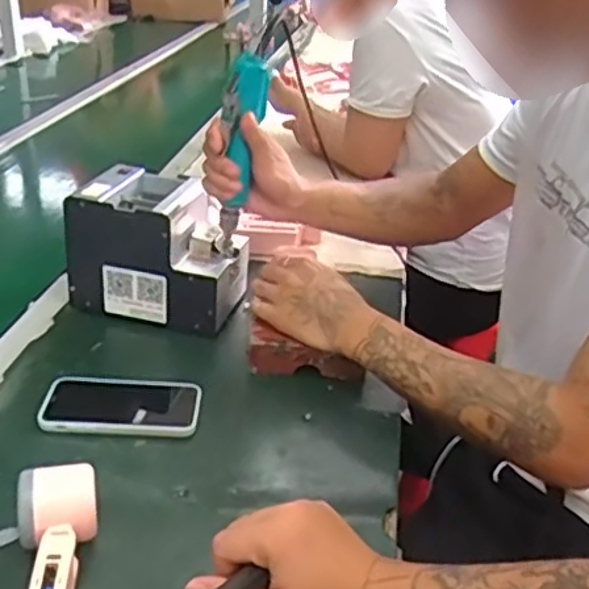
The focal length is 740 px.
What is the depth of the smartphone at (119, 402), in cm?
71.1
